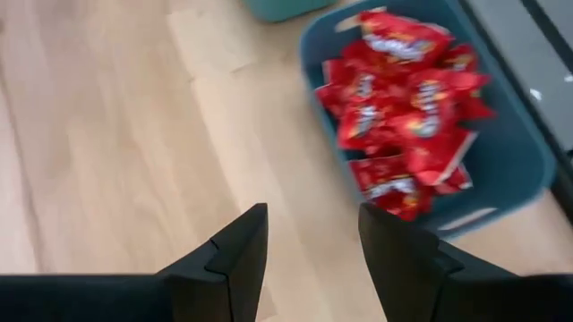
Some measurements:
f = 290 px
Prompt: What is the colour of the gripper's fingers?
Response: Black

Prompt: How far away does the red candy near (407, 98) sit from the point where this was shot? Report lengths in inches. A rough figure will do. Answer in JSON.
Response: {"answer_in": 10}

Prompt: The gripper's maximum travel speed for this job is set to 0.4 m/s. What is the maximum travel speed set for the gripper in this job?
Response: The maximum travel speed is set to 0.4 m/s.

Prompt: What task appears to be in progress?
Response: Possibly picking or placing wrapped items

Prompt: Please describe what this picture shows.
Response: A black two-fingered gripper is positioned above a light wooden surface, near a blue container holding several shiny red packets.

